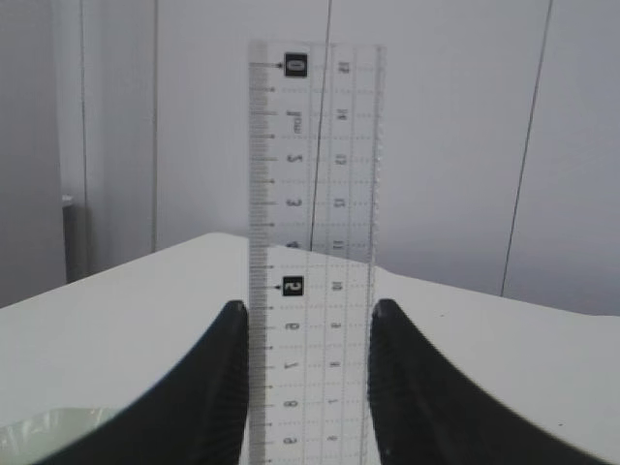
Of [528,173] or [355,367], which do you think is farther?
[528,173]

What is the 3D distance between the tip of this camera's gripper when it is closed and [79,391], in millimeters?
497

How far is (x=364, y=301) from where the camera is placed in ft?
0.40

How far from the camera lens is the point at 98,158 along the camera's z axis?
4.748ft

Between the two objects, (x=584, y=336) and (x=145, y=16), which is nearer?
(x=584, y=336)

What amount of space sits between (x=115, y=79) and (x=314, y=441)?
53.83 inches

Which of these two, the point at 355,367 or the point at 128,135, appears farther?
the point at 128,135

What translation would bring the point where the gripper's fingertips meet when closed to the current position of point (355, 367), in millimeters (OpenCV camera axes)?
(12, 14, 2)

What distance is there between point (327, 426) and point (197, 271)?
78.3 centimetres

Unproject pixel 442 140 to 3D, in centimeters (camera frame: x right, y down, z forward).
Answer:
(26.0, -14.6, 94.9)

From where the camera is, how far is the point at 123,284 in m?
0.81

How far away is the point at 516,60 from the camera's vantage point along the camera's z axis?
2.841 feet

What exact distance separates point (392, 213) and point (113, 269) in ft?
1.86

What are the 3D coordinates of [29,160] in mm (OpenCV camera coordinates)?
(-720, -138, 1222)

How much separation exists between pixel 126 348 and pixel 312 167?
0.58m

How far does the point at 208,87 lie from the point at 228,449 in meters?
1.12

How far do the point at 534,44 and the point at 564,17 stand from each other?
0.194 ft

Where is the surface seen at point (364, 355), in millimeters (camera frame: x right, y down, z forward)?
(13, 36, 122)

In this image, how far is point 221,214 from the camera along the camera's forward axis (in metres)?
1.19

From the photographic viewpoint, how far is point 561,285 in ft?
3.01

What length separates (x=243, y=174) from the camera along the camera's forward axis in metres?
1.13

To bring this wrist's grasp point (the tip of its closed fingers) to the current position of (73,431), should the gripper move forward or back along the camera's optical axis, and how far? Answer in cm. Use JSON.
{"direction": "forward", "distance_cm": 27.2}

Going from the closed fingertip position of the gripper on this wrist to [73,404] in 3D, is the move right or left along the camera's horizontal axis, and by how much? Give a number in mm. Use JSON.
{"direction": "left", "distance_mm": 246}

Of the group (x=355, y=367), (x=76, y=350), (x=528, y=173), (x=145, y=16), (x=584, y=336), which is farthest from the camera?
(x=145, y=16)

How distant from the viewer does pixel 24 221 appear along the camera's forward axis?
123.6 centimetres

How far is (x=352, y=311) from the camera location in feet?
0.40

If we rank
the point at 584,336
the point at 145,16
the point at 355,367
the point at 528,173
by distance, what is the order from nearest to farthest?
the point at 355,367 < the point at 584,336 < the point at 528,173 < the point at 145,16
